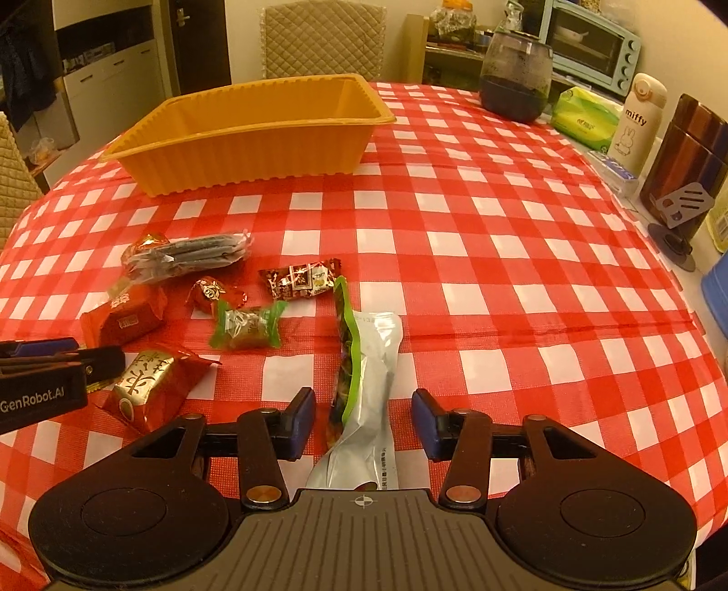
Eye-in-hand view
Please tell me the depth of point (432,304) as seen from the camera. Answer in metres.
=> The estimated depth of point (432,304) from the camera is 0.215m.
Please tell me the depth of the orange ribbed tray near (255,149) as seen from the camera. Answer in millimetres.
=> From the lens, the orange ribbed tray near (255,149) is about 261mm away.
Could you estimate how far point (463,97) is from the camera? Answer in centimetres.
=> The z-distance from the camera to point (463,97) is 53.9cm.
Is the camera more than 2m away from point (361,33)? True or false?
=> false
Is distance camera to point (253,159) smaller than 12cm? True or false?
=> false
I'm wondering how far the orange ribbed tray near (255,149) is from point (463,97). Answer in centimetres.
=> The vector from point (463,97) to the orange ribbed tray near (255,149) has a length of 48.6cm.
